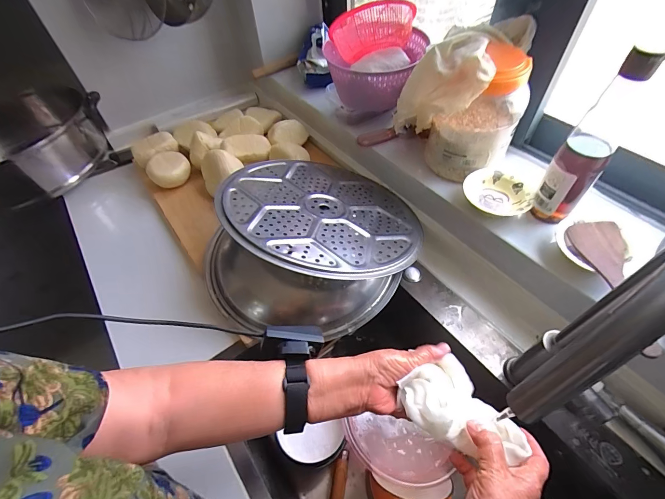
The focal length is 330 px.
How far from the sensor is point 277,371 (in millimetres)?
343

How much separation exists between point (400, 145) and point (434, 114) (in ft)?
0.421

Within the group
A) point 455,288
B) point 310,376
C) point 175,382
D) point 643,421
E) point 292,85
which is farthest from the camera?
point 292,85

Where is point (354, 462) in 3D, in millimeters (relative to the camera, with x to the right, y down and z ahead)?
(41, 391, 604)

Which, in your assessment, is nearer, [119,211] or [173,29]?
[173,29]

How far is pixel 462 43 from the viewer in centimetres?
50.4

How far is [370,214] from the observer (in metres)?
0.605

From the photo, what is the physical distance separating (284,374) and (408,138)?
0.540m

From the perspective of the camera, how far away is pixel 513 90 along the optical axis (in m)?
0.486

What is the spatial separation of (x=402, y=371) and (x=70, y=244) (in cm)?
101.9

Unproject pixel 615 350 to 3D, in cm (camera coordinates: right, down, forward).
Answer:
(15.7, 5.6, 18.2)

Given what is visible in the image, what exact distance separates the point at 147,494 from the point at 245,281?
0.435 metres

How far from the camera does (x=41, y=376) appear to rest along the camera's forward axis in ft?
0.719

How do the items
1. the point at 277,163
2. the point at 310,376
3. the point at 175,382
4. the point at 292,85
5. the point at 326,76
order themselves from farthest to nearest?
the point at 292,85, the point at 326,76, the point at 277,163, the point at 310,376, the point at 175,382

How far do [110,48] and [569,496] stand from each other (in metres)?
1.233

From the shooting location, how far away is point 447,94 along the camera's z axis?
0.513 m

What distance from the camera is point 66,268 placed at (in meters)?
0.965

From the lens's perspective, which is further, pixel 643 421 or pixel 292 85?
pixel 292 85

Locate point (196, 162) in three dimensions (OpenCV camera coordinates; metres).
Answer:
(-0.317, -0.203, 0.766)

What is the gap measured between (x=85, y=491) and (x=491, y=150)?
2.037ft

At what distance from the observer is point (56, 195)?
0.782 m

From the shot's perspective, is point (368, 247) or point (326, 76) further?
point (326, 76)

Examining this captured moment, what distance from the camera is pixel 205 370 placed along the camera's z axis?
0.334 meters
